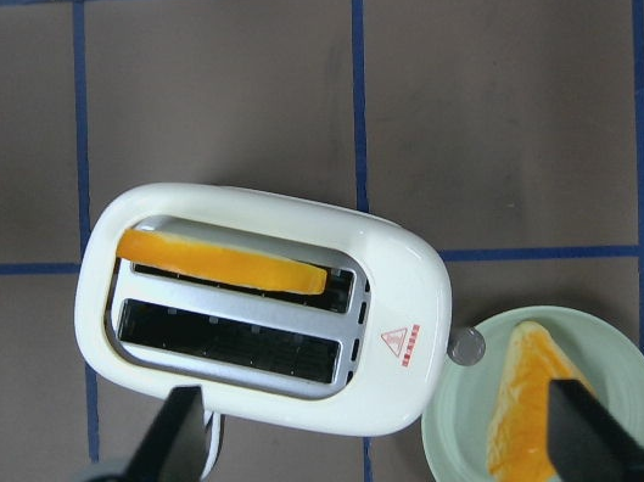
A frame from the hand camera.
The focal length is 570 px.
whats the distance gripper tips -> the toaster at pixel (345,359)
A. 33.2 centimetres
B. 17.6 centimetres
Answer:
B
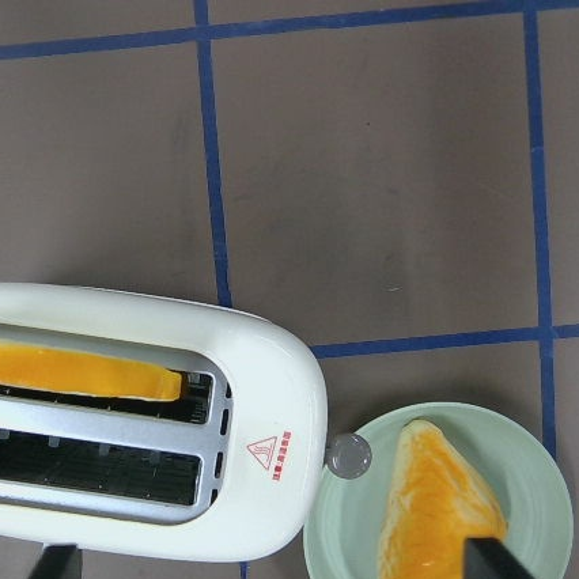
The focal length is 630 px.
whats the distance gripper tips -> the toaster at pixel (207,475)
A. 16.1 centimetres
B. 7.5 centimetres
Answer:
A
